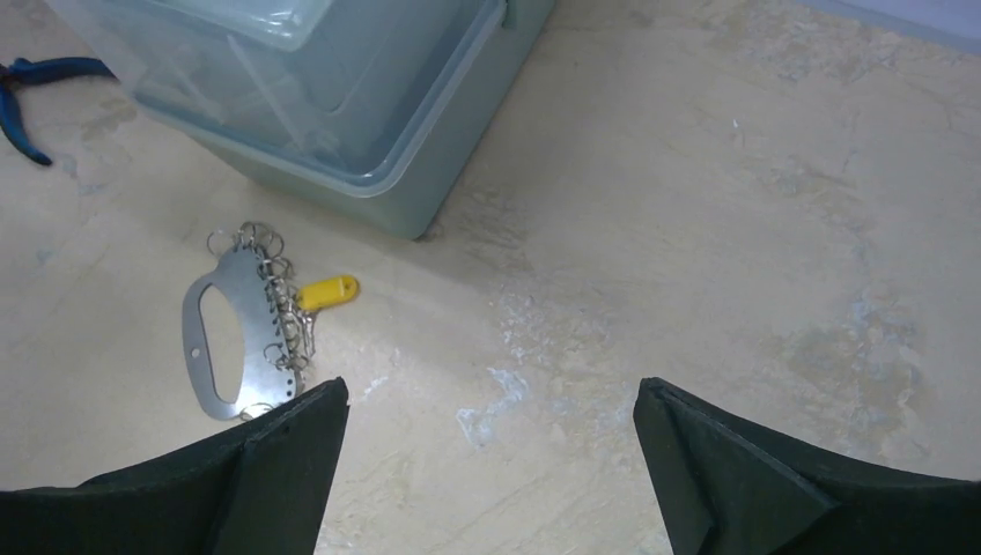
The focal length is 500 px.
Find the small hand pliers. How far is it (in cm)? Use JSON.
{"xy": [59, 68], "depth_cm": 50.2}
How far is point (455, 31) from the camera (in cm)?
32.7
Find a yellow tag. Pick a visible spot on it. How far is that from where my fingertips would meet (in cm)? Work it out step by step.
Where the fingertips would meet: at (493, 373), depth ~ 14.8 cm
Yellow tag: at (332, 291), depth ~ 39.5 cm
Ahead = object depth - fingertip depth = 39.5 - 14.8 = 24.7 cm
Right of the fingertips ~ -13.0 cm
Down from the fingertips ~ -2.0 cm
Distance = sqrt(ahead**2 + right**2 + down**2) = sqrt(24.7**2 + (-13.0)**2 + (-2.0)**2) = 28.0 cm
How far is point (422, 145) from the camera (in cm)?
32.6
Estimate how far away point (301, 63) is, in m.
0.241
